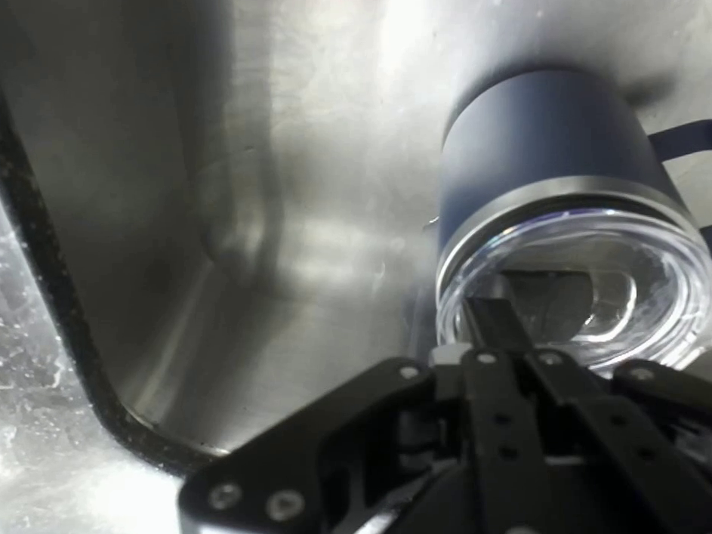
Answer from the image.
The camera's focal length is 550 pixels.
The camera sees point (492, 479) at a depth of 8 centimeters.
Seen from the camera, point (608, 77) lies at a depth of 23 centimeters.
The 3D distance between the blue cup at (549, 139) and the sink at (329, 327) comes to 15 centimeters.
In this photo, of the blue cup at (549, 139) and the sink at (329, 327), the one closer to the camera is the blue cup.
The distance between the camera and point (300, 81) comes out to 25 centimeters.
distance from point (300, 81) to point (646, 201) is roughly 16 centimeters
From point (156, 29) to point (608, 77) it is 18 centimeters.
By my estimate, point (16, 381) is 19 centimeters from the camera.
